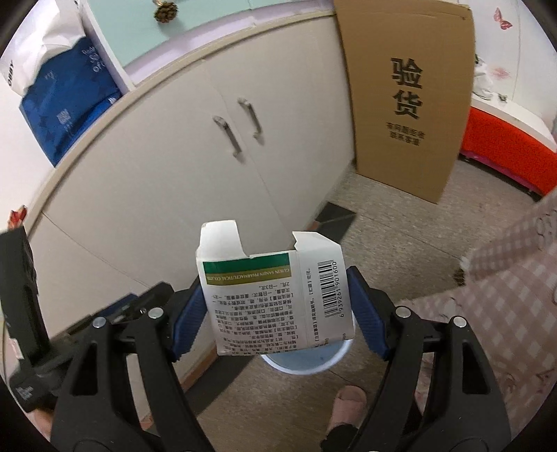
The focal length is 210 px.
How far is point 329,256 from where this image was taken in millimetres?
102

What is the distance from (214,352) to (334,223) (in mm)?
726

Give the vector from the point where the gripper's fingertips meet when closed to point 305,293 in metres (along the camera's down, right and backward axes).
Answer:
(0.001, 0.011, 0.033)

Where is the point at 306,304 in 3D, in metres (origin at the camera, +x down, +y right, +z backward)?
(0.043, 0.013, -0.095)

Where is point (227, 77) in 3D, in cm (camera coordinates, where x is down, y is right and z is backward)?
(-26.5, -10.2, -34.5)

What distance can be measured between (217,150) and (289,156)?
0.798 ft

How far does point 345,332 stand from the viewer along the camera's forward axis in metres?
0.096

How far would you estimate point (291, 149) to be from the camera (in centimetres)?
59.1

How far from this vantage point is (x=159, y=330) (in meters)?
0.062

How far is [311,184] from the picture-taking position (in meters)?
0.750

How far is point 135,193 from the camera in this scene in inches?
11.99

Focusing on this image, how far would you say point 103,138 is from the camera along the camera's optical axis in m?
0.224

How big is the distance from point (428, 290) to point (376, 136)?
24.60 inches

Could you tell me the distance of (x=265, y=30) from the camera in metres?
0.347

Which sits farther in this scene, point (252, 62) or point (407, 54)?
point (407, 54)

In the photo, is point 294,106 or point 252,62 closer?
point 252,62

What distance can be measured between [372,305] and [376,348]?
19 millimetres

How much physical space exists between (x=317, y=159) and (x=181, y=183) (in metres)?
0.488

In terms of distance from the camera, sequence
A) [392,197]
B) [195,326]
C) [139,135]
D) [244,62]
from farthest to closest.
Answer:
1. [392,197]
2. [244,62]
3. [139,135]
4. [195,326]

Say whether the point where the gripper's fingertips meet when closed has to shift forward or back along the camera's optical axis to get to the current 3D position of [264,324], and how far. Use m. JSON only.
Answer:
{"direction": "back", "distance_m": 0.036}

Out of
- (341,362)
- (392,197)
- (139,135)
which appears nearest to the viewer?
(139,135)

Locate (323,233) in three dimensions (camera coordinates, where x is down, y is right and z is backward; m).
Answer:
(0.081, 0.183, -0.880)

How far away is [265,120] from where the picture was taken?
18.54 inches

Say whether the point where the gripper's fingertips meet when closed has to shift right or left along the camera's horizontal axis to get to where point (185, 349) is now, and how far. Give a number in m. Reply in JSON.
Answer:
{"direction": "left", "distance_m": 0.037}

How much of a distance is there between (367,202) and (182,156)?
0.784 m

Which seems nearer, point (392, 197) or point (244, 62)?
point (244, 62)

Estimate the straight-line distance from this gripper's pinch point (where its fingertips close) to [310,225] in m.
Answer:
0.776
